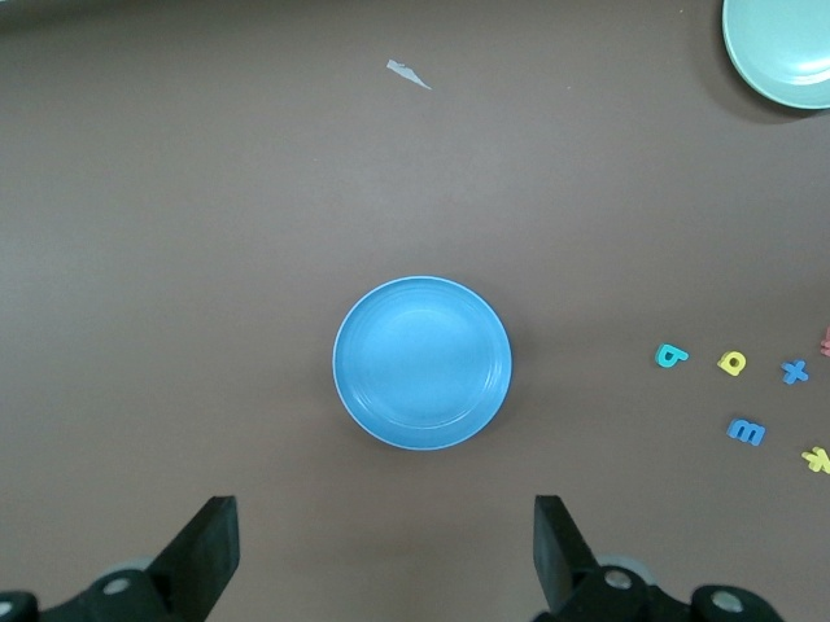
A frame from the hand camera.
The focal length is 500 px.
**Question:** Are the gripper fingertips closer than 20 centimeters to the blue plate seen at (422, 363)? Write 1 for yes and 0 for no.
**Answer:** 0

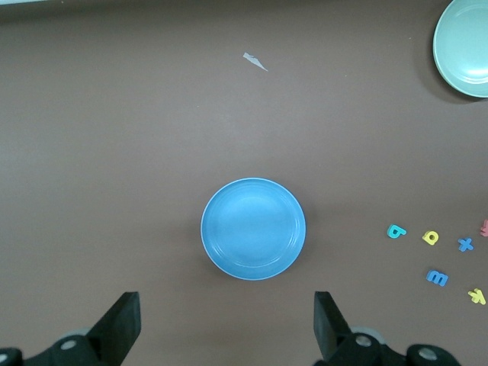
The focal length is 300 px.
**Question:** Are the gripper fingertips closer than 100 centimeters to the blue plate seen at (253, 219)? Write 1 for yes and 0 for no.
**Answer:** 1

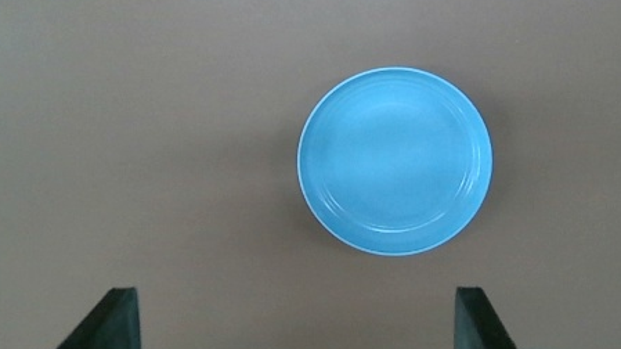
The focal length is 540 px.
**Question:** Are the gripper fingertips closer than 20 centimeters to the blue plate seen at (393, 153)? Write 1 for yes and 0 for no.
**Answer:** 0

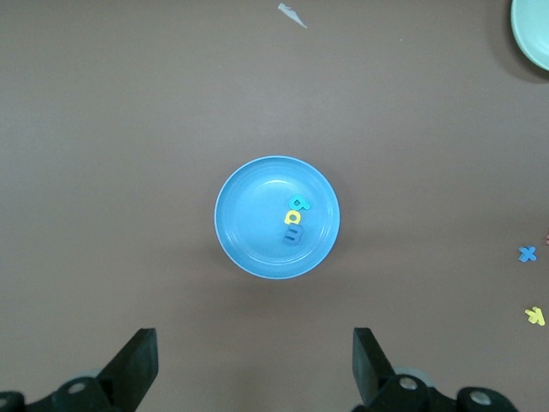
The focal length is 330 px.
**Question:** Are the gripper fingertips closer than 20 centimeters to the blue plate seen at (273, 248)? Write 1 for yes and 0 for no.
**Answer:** 0

